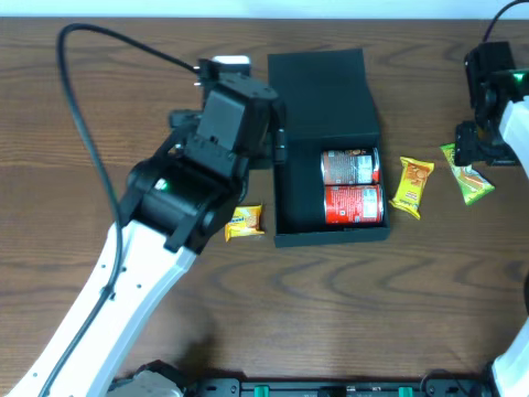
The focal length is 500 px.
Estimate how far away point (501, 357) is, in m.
0.669
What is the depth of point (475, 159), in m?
0.763
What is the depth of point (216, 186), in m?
0.427
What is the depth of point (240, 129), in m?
0.455
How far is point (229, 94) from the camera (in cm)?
43.5
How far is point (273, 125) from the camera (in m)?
0.603
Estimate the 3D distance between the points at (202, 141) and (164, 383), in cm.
36.8
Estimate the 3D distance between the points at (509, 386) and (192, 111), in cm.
52.4
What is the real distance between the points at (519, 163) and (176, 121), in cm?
49.4
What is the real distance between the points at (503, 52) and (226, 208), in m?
0.441
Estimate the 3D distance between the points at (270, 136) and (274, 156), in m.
0.040
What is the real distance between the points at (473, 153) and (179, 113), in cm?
43.8
